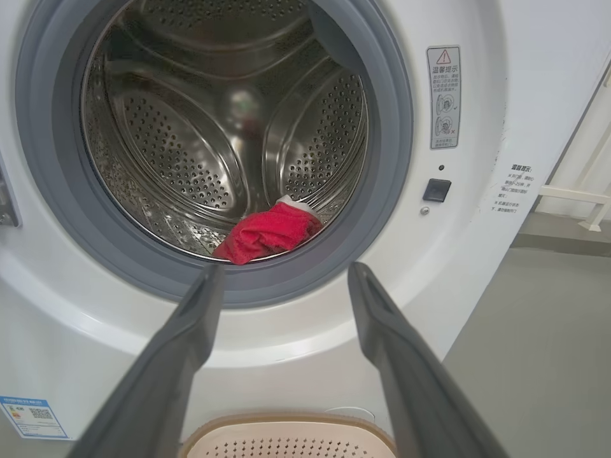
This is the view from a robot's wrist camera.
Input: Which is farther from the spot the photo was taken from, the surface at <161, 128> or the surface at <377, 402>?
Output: surface at <161, 128>
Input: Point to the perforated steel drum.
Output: <184, 127>
